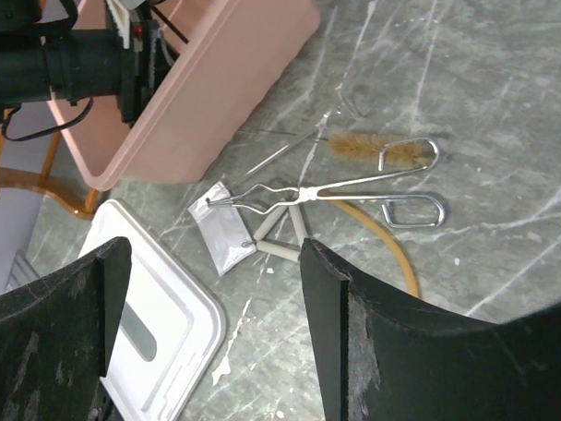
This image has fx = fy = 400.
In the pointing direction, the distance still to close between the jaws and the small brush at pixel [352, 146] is 8.0 in.
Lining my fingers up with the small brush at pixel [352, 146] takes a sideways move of 4.8 in to the right.
